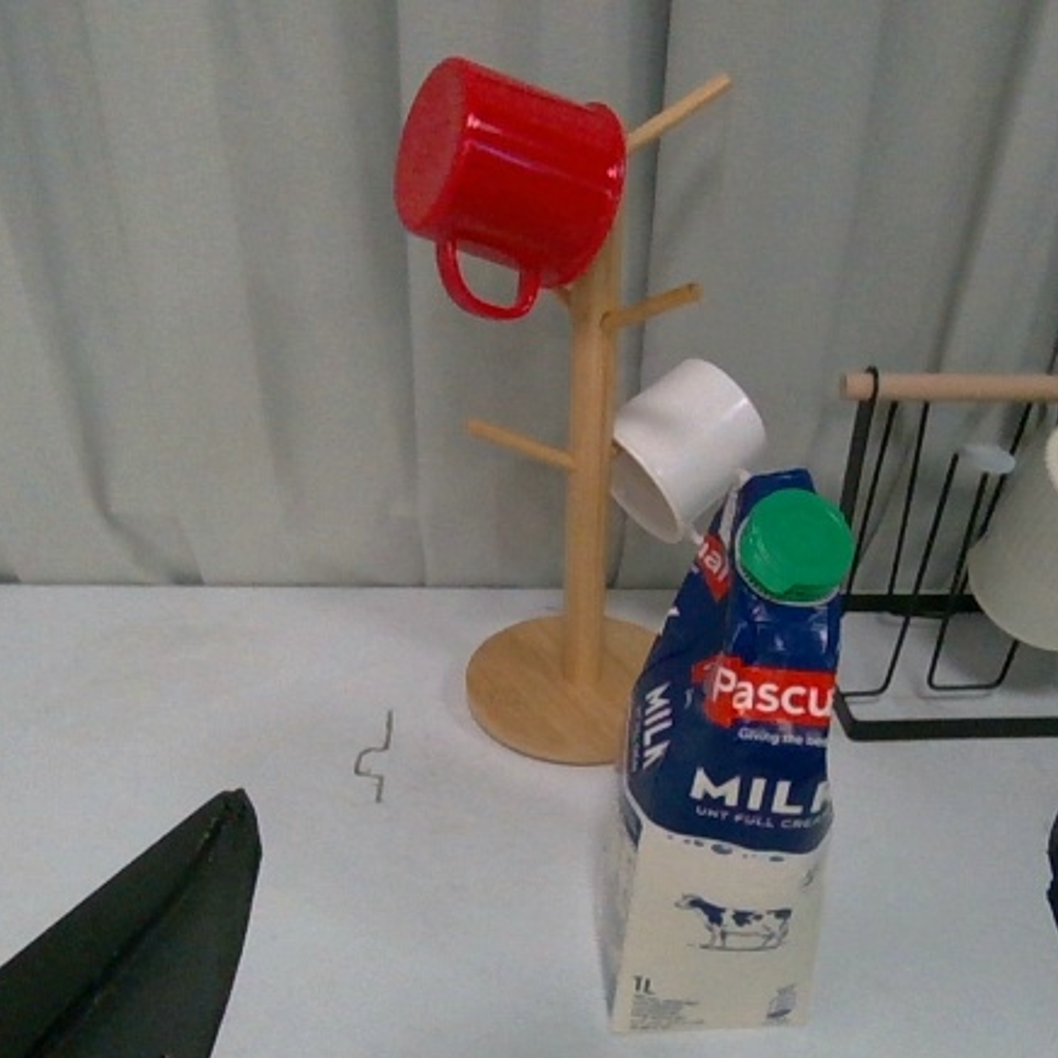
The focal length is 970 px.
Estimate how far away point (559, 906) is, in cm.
41.0
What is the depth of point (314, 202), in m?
0.479
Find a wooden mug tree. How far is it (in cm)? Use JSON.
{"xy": [552, 680], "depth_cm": 52.6}
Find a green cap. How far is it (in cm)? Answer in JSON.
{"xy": [794, 539], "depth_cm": 26.5}
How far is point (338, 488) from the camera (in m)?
0.575
